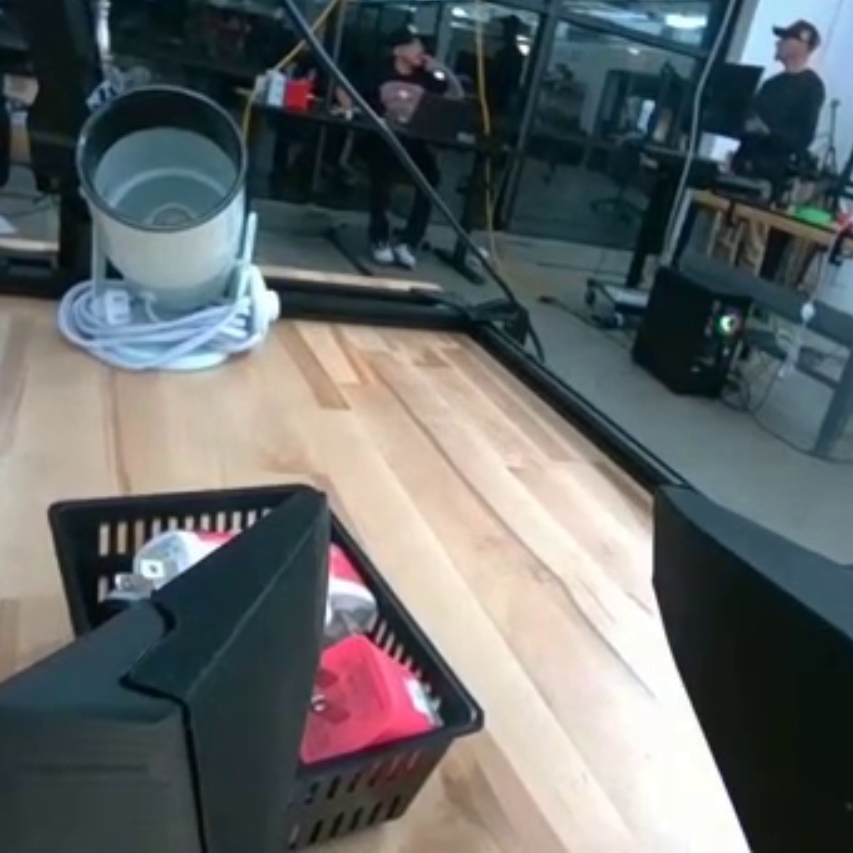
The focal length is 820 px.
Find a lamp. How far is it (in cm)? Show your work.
Position in the image: (169, 317)
Opposite edges: (168, 89), (168, 367)
Size in pixels = 367 − 89 = 278 px
Real size ≈ 19.9 cm
Depth = focal length × real size / size in pixels = 820 × 19.9 / 278 = 58.7 cm
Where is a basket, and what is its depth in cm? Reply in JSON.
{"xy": [360, 789], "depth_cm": 25.4}
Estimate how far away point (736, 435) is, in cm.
304.2
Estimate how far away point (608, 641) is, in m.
0.406
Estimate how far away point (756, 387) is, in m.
3.362
